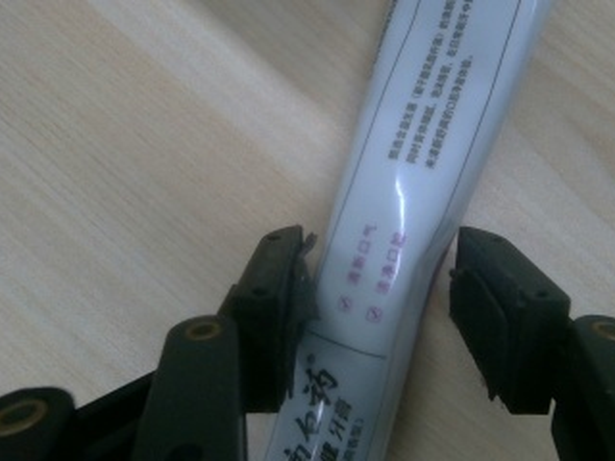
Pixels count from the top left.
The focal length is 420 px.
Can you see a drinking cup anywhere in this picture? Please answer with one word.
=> No
Please compare the spot at (435,271) and the spot at (104,202) and say which is nearer to the camera.
=> spot at (435,271)
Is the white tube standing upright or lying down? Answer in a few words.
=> lying down
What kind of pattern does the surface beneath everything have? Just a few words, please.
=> light wood grain
In this picture, how far from the camera is the white toothpaste tube at (421,152)? (Unit: cm) Digits only.
=> 10.1
